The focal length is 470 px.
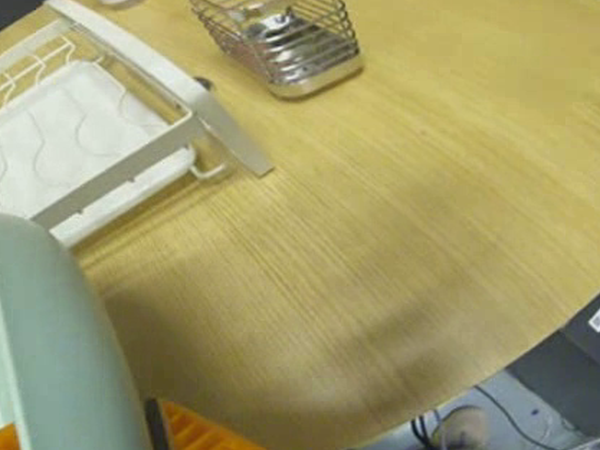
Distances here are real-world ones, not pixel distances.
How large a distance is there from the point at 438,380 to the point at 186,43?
0.383 m

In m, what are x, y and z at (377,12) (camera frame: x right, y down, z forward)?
(0.085, -0.200, 0.365)

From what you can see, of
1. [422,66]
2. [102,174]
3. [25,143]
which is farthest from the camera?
[25,143]

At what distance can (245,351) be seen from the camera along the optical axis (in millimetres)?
238

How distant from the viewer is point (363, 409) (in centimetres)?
20.9

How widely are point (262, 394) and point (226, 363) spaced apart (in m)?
0.029

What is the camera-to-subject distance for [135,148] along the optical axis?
0.235 meters

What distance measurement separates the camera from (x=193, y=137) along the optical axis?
0.248 meters

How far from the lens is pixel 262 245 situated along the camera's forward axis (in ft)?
0.895

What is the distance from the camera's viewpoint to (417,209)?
0.858ft

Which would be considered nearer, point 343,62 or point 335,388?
point 335,388

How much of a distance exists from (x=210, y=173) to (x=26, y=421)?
247mm

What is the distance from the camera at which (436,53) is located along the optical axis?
321 mm

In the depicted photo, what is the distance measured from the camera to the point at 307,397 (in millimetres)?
218

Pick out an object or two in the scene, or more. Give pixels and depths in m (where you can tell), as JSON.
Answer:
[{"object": "pale green plate", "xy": [45, 378], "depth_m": 0.076}, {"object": "white wire dish rack", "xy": [3, 171]}, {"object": "wooden table", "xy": [428, 199], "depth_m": 0.263}, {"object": "wire basket", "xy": [281, 28]}]

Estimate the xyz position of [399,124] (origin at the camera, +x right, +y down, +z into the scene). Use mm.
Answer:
(68, -71, 296)

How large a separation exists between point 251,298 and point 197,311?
0.104ft

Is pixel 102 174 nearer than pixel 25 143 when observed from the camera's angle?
Yes
